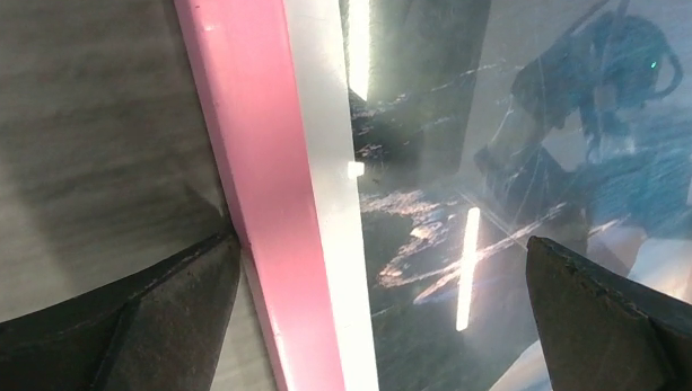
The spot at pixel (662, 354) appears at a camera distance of 71 mm.
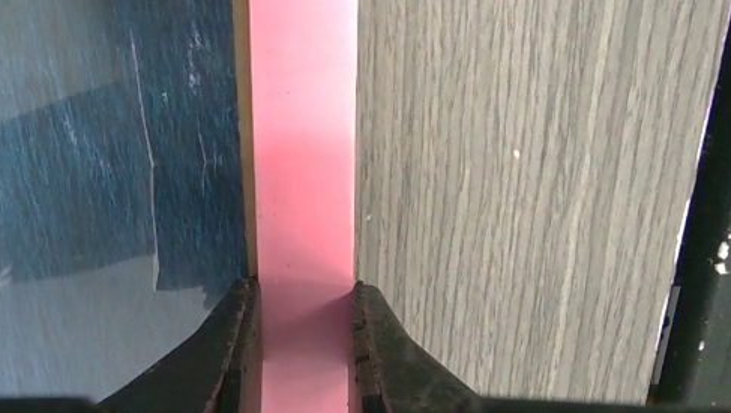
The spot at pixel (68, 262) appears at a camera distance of 155 mm.
